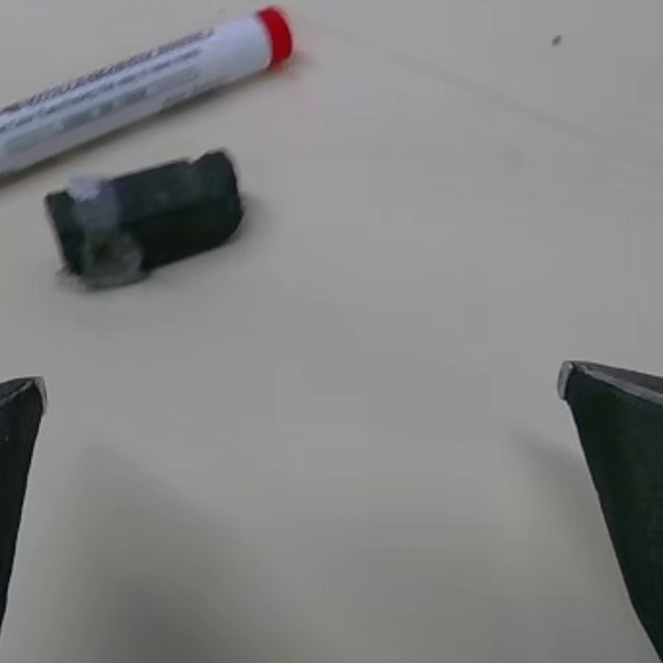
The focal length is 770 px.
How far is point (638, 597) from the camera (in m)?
0.084
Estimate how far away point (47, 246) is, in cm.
15.9
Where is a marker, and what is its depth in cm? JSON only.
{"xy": [30, 135], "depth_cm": 16.2}
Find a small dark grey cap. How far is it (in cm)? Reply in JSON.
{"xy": [149, 217], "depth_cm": 14.5}
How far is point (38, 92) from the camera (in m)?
0.188
